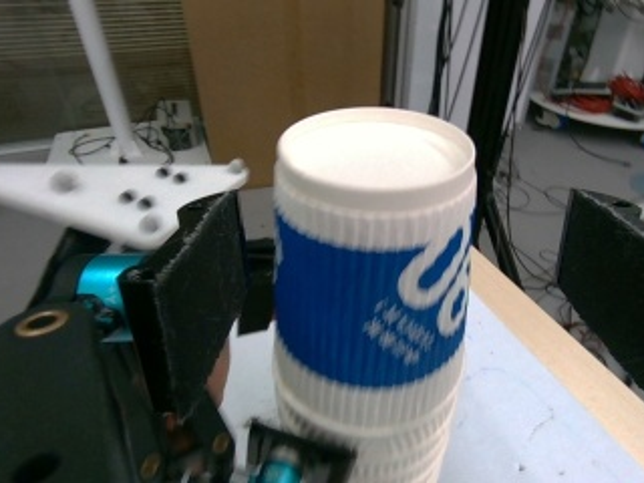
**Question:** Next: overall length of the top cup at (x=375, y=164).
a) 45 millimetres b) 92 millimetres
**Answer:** b)

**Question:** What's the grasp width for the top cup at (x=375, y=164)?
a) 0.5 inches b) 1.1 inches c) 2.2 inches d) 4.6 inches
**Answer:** c)

